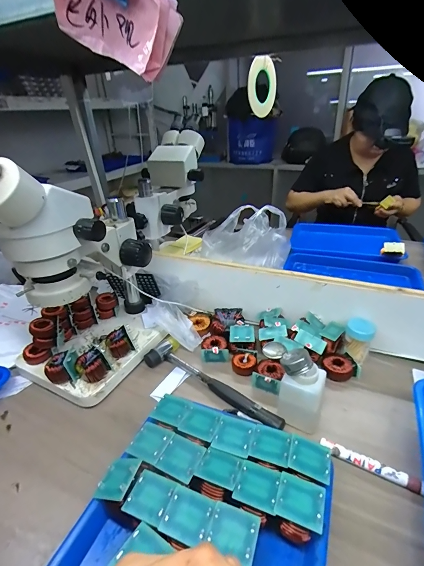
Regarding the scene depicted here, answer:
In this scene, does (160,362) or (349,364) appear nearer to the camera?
(349,364)

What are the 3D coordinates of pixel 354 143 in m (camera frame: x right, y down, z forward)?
(0.542, -0.529, 1.163)

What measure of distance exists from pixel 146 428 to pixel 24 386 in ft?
0.95

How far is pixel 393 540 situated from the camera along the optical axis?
1.073ft

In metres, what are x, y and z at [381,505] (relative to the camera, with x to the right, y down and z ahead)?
(0.195, 0.256, 0.354)

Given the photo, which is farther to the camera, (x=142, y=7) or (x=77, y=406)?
(x=77, y=406)

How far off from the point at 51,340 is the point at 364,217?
4.241ft

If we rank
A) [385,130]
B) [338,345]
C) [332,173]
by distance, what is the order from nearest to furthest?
1. [338,345]
2. [385,130]
3. [332,173]

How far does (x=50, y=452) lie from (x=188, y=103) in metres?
2.32

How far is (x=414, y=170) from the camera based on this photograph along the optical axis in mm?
1255

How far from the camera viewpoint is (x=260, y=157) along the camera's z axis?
2.04 meters

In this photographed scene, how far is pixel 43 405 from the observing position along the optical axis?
0.51 m

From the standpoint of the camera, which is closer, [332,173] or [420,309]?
[420,309]

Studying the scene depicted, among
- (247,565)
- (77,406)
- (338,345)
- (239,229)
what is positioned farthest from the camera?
(239,229)

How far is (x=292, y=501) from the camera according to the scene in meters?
0.32

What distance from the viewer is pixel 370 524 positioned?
1.113 feet

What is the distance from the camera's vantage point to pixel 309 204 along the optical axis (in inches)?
49.37

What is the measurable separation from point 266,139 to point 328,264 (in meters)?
1.35

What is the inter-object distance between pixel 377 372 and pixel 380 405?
7.0cm

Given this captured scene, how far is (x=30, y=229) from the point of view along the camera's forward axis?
0.40 meters

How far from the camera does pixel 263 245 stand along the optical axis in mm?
704

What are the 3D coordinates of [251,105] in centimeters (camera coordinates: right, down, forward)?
(10.5, -47.1, 81.6)

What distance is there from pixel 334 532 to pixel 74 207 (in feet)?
1.66
